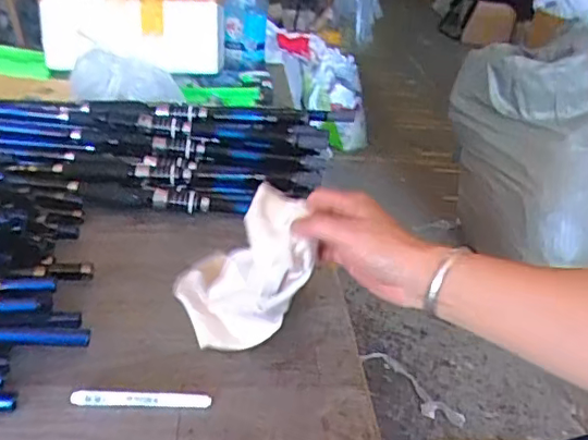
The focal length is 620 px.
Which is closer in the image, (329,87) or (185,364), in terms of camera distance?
(185,364)

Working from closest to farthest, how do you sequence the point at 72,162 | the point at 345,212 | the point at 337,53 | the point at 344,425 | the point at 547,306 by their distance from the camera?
the point at 547,306, the point at 345,212, the point at 344,425, the point at 72,162, the point at 337,53

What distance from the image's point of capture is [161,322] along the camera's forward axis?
646mm

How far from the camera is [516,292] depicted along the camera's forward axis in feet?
1.41

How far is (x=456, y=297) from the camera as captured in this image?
17.62 inches

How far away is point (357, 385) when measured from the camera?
1.978ft

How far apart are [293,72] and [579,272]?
7.549 ft

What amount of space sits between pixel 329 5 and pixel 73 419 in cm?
231.9

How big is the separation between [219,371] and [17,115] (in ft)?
1.69

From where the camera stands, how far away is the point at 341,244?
0.49m

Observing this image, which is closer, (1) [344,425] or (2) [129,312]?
(1) [344,425]

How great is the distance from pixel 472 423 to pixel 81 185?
1232 mm

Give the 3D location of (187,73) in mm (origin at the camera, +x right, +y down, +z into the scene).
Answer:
(-201, -277, 1167)

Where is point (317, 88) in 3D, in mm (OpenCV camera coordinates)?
(100, -563, 2645)

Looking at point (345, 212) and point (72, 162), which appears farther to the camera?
point (72, 162)

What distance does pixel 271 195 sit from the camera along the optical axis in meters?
0.52

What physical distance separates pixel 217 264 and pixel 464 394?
46.80 inches

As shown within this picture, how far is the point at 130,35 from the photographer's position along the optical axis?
1.14m

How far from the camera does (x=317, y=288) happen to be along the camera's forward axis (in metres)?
0.75

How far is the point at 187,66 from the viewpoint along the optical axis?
1.19 metres

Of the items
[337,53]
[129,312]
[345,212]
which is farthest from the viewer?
[337,53]

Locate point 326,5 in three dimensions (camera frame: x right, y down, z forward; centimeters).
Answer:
(13.2, -87.9, 253.3)

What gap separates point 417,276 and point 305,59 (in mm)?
2216
